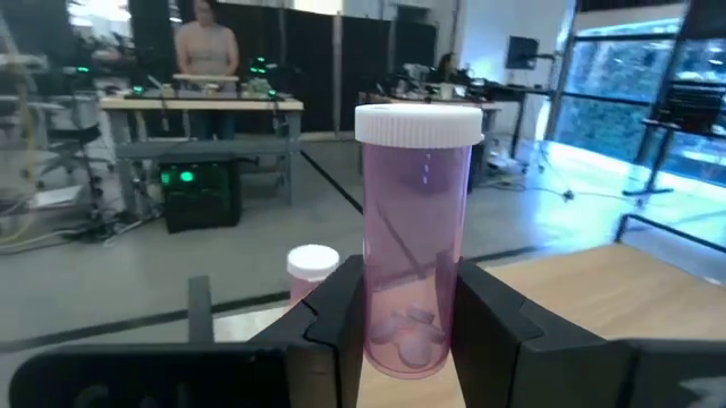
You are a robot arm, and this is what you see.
(1) Please report the distance between the lens and the spot at pixel (166, 185). A rough figure will do.
Solution: roughly 2.5m
(2) Is the spot at pixel (663, 265) nearer to the camera than the spot at pixel (86, 305), or the other way round?
Solution: the spot at pixel (663, 265)
(3) Find the distance between the spot at pixel (663, 265) and the spot at pixel (389, 351). A rough figure will do.
Solution: roughly 0.4m
(4) Give me the depth of the spot at pixel (211, 156). A rough figure will do.
Solution: roughly 2.5m
(5) Depth reading at the spot at pixel (106, 198)? A rough figure will do.
Solution: roughly 2.8m
(6) need distance the spot at pixel (106, 198) to the spot at pixel (86, 305)
A rough figure will do.
Solution: roughly 1.4m
